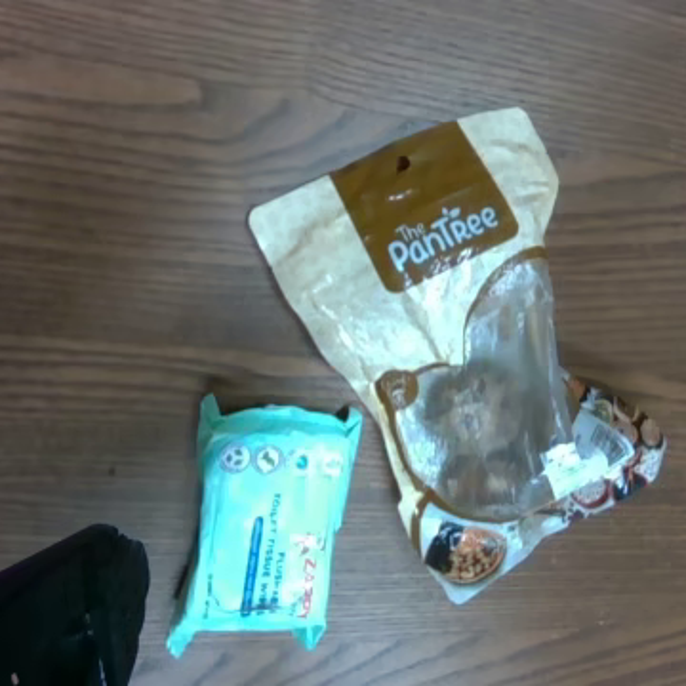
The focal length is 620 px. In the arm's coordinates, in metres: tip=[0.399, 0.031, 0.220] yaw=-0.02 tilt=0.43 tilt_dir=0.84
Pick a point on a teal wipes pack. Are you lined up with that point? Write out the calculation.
Teal wipes pack: pixel (277, 450)
Where the gripper would land: (299, 353)
Offset right in the picture ≈ -0.012 m
Offset up in the picture ≈ -0.043 m
Picture right, in the arm's axes = (cos(yaw), sin(yaw)) = (cos(-0.02), sin(-0.02)) = (1.000, -0.020)
Picture up, in the arm's axes = (-sin(yaw), cos(yaw)) = (0.020, 1.000)
Move = offset right × picture right + offset up × picture up = -0.012 × (1.000, -0.020) + (-0.043) × (0.020, 1.000) = (-0.013, -0.043) m
Goal = tip + move = (0.399, 0.031) + (-0.013, -0.043) = (0.386, -0.012) m
Distance to move = √((-0.013)² + (-0.043)²) = 0.045 m
Lined up (within 0.02 m)? 0.045 ≥ 0.02, so no
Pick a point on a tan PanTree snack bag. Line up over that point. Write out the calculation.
Tan PanTree snack bag: pixel (399, 241)
Where the gripper would land: (299, 353)
Offset right in the picture ≈ 0.044 m
Offset up in the picture ≈ 0.056 m
Picture right, in the arm's axes = (cos(yaw), sin(yaw)) = (cos(-0.02), sin(-0.02)) = (1.000, -0.020)
Picture up, in the arm's axes = (-sin(yaw), cos(yaw)) = (0.020, 1.000)
Move = offset right × picture right + offset up × picture up = 0.044 × (1.000, -0.020) + 0.056 × (0.020, 1.000) = (0.045, 0.055) m
Goal = tip + move = (0.399, 0.031) + (0.045, 0.055) = (0.444, 0.086) m
Distance to move = √(0.045² + 0.055²) = 0.071 m
Lined up to begin with (within 0.02 m)? 0.071 ≥ 0.02, so no
